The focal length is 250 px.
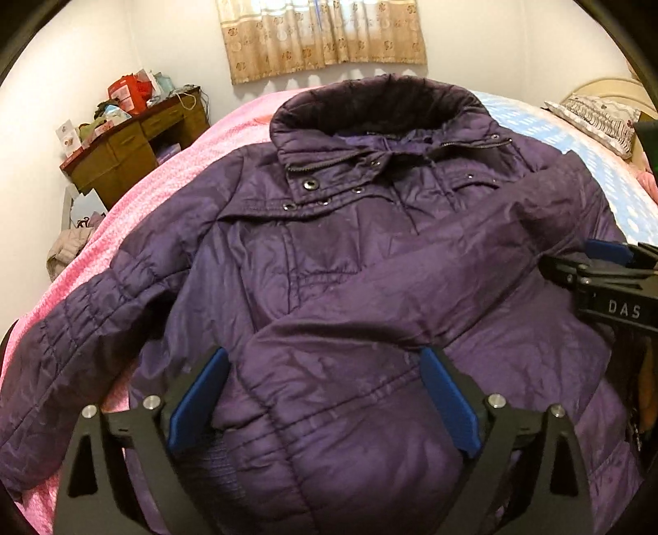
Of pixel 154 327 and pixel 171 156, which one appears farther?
pixel 171 156

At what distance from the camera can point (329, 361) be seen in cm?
10.0

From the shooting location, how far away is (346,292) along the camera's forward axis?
4.53 inches

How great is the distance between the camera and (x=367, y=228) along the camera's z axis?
15.4 cm

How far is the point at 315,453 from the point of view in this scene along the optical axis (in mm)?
75

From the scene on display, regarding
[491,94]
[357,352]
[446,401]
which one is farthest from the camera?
[491,94]

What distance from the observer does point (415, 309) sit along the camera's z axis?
0.107 meters

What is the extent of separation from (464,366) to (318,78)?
203.8cm

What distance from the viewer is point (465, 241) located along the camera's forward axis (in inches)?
4.58

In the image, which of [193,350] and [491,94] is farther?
[491,94]

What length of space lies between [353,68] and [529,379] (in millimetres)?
2032

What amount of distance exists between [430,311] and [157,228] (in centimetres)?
19.4

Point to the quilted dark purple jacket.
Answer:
(350,255)

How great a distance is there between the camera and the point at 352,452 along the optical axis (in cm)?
7.4

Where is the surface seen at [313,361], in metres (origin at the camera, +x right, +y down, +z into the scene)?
(-0.004, 0.032, 0.100)

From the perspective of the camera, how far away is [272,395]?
0.296 feet

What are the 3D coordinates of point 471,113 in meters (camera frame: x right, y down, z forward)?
(0.146, -0.164, 0.176)

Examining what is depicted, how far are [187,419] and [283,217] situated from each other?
0.135 m
